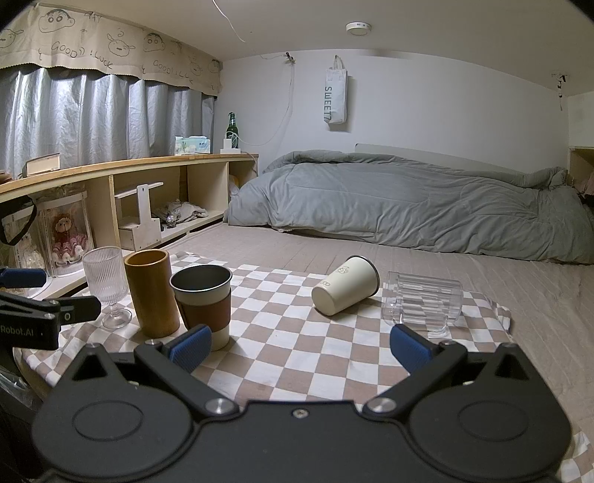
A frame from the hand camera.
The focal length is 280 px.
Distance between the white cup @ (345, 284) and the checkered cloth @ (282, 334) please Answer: 0.130 m
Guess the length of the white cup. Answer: 0.123 m
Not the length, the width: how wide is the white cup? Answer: 0.067 m
